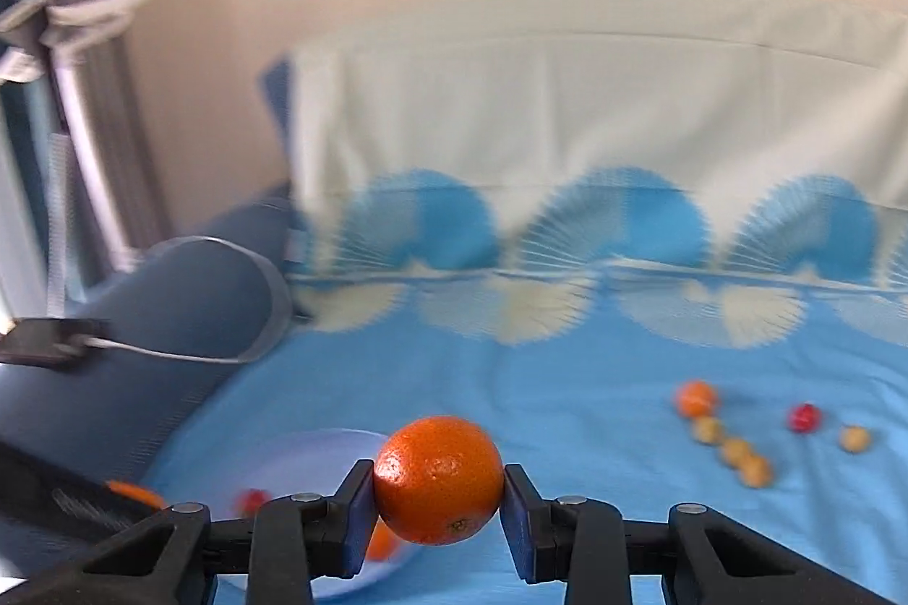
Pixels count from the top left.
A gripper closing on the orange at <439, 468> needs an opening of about 0.03 m.
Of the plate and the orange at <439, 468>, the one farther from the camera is the plate.
